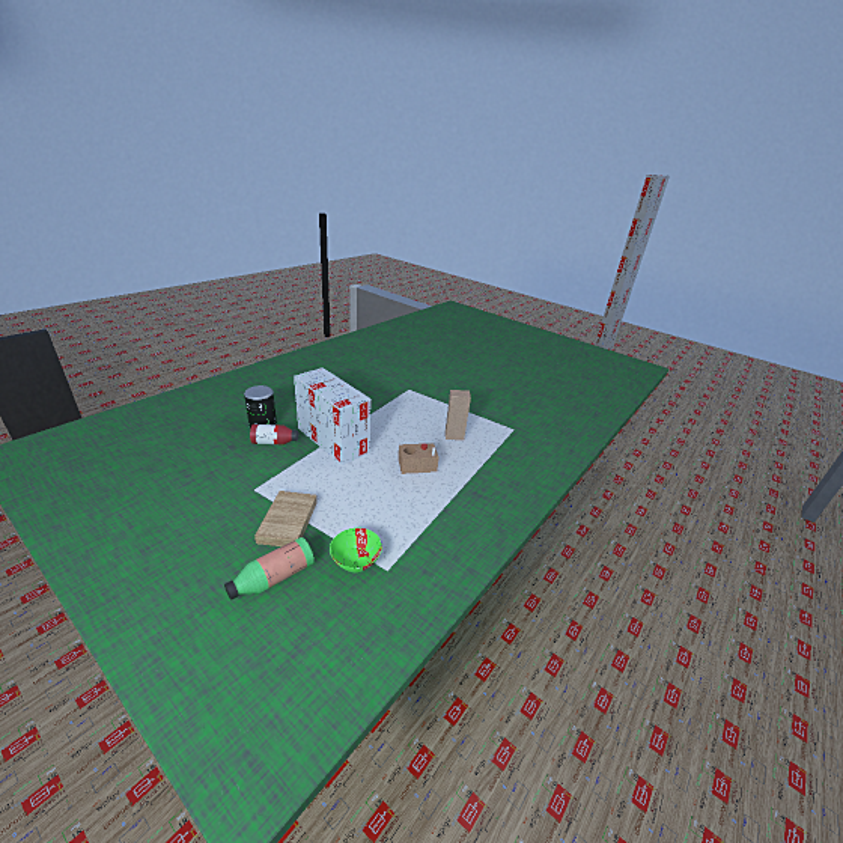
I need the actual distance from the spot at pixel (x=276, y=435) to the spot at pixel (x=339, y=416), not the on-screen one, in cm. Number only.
21

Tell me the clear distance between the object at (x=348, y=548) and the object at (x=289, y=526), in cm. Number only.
7

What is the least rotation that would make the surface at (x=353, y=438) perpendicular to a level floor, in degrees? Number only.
0

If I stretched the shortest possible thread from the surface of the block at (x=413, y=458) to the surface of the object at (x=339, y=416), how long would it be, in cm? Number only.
8

